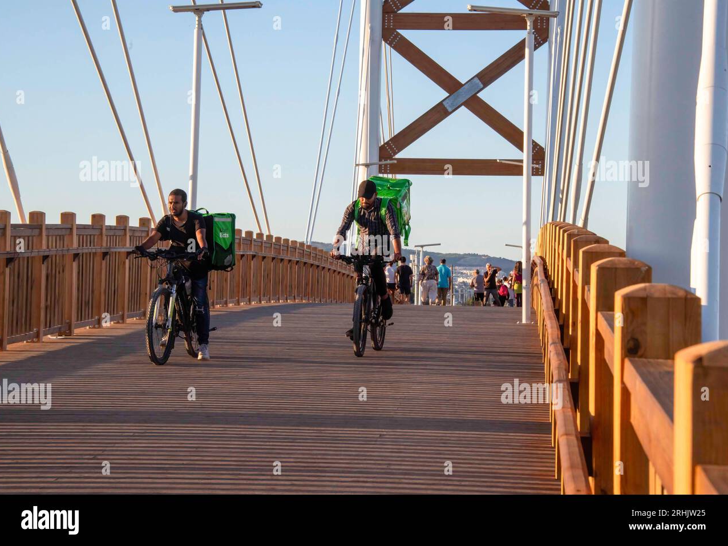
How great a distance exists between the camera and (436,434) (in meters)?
6.33

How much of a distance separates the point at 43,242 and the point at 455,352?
15.2 feet

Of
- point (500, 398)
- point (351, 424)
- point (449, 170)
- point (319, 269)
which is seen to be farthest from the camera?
point (319, 269)

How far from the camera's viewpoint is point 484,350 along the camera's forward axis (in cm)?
1152

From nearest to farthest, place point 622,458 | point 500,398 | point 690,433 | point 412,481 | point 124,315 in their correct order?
point 690,433
point 622,458
point 412,481
point 500,398
point 124,315

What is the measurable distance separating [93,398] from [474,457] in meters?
3.07

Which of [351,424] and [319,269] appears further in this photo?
[319,269]

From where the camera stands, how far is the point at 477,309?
65.4 feet

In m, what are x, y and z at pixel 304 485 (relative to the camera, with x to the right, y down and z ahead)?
(-0.28, 1.00, 4.90)

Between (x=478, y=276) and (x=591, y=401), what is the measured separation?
28330 millimetres

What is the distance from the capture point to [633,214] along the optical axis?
505cm

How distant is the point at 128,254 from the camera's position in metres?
14.6

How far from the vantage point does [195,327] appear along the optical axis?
9968 mm

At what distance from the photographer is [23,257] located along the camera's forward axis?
10.8m

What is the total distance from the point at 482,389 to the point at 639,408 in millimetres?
6262

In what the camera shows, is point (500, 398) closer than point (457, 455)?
No

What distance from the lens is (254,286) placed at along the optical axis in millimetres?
21874

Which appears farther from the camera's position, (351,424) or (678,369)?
(351,424)

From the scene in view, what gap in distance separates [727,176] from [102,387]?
4923 millimetres

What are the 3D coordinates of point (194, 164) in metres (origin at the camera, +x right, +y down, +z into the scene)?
(-2.92, -1.88, 17.95)

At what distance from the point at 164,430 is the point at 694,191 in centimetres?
334

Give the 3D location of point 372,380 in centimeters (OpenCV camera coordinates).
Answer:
(7, 90, 873)

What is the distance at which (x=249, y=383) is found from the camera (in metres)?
8.35
